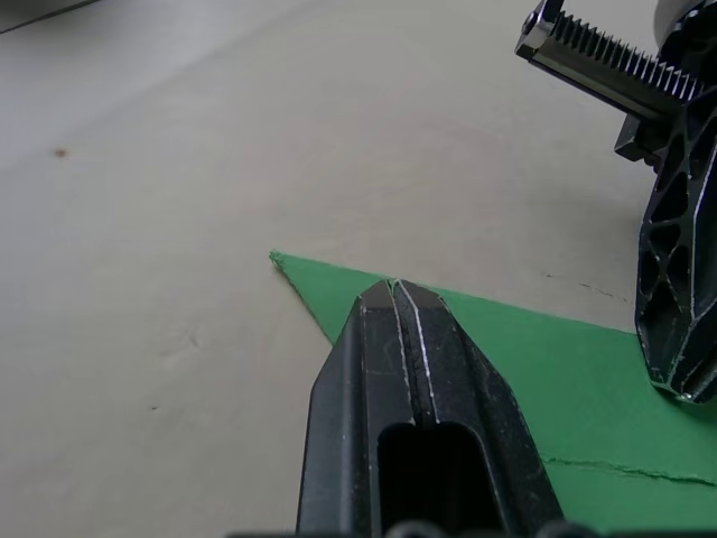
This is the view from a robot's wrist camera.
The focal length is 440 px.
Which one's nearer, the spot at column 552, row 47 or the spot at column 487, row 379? The spot at column 487, row 379 is closest.
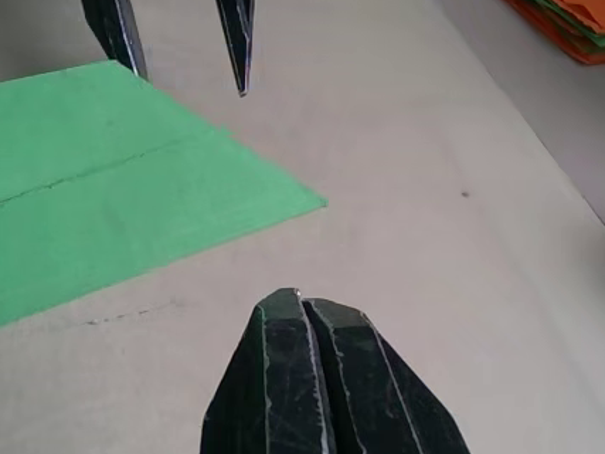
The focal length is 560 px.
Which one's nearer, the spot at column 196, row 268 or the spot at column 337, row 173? The spot at column 196, row 268 is closest.
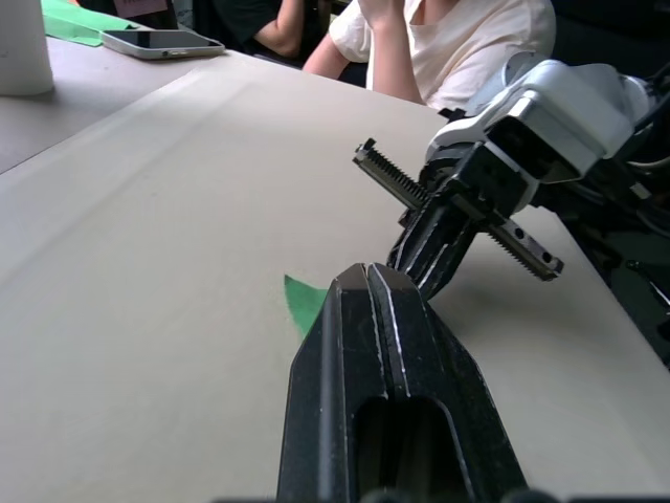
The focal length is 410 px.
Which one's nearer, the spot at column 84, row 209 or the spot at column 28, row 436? The spot at column 28, row 436 is closest.
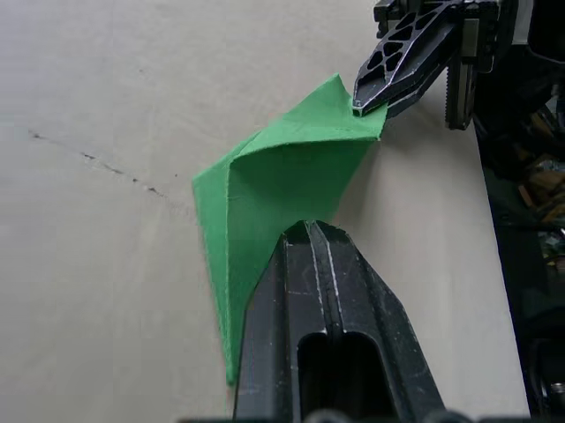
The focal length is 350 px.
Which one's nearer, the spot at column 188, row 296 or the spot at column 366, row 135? The spot at column 188, row 296 is closest.
